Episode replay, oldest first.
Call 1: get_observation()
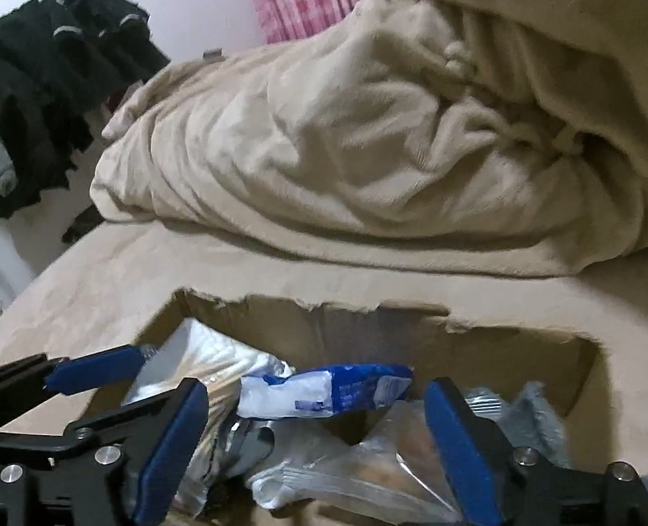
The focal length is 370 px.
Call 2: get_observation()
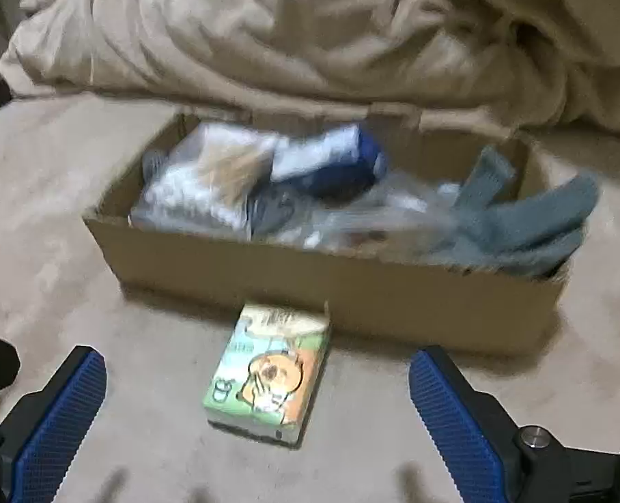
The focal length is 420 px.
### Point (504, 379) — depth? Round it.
8 inches.

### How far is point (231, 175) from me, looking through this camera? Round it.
9 inches.

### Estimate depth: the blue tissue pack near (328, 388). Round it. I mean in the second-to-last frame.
5 inches.

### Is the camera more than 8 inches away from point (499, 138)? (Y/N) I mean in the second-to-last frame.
Y.

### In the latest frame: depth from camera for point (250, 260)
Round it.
8 inches.

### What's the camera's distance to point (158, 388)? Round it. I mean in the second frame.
8 inches.

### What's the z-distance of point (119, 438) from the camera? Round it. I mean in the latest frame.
8 inches.

